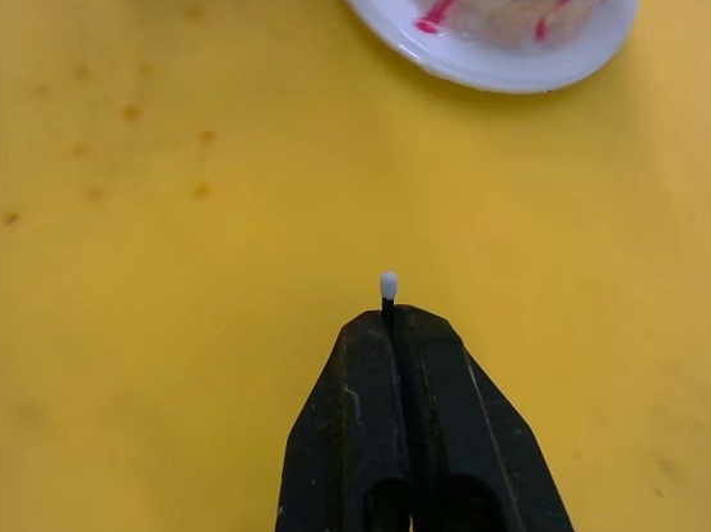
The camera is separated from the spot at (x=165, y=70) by 14.7 cm.
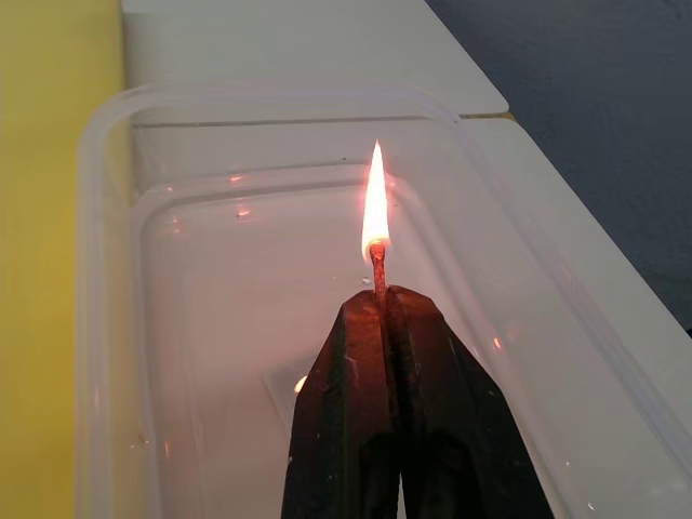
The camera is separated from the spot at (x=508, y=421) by 6.3 cm.
